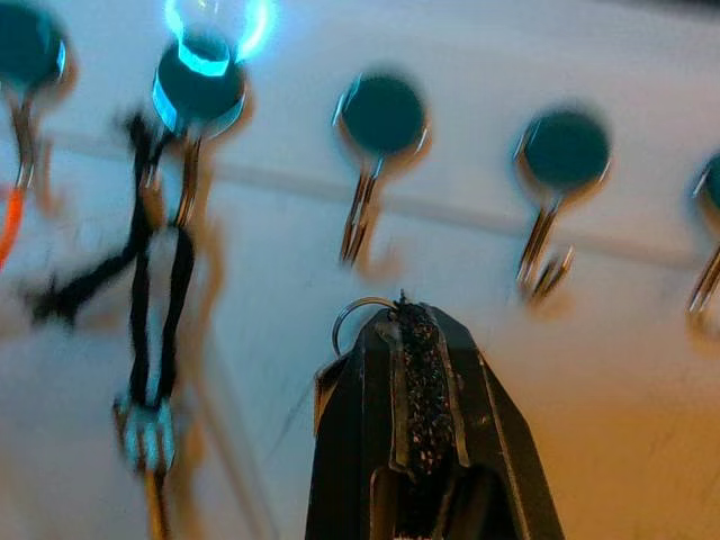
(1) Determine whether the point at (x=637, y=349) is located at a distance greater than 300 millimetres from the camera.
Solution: Nope.
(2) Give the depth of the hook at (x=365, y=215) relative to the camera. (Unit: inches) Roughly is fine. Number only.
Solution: 4
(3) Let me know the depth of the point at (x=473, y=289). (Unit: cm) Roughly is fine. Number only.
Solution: 11
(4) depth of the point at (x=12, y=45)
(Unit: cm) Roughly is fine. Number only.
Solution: 10
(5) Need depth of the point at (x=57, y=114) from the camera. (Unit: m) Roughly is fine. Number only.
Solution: 0.11
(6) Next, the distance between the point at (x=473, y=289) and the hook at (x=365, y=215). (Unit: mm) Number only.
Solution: 31
